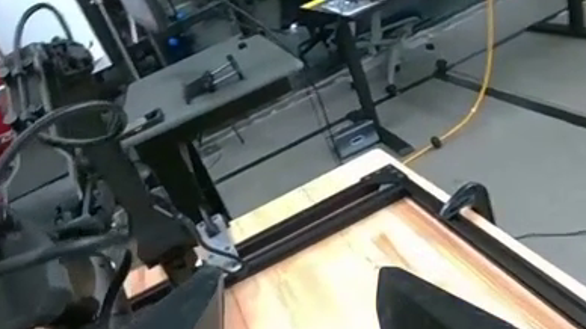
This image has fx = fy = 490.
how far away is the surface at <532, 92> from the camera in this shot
2.79 m
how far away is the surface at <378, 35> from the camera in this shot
3.22 m
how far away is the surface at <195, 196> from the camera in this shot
1.20 m
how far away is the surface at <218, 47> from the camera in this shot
1.58 m
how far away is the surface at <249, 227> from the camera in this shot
0.87 m
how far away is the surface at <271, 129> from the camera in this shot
3.57 m
